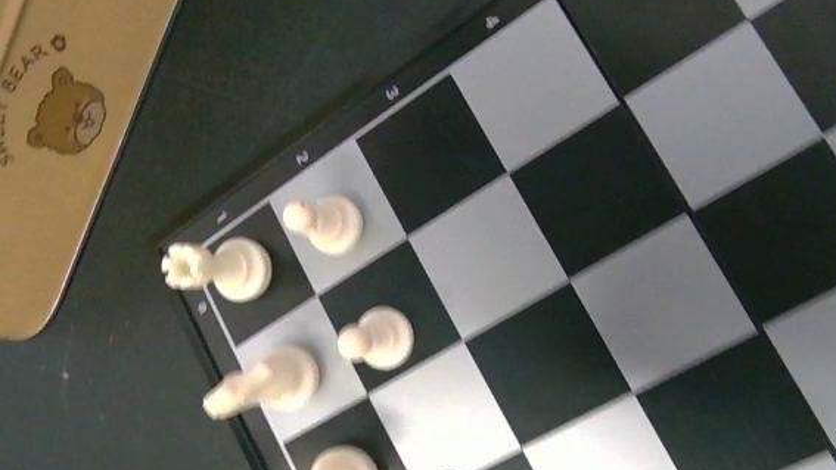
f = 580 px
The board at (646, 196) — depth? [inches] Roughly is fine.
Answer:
5
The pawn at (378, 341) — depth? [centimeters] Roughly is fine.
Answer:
14
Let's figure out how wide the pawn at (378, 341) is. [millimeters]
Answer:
15
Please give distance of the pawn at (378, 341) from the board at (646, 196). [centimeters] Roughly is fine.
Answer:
7
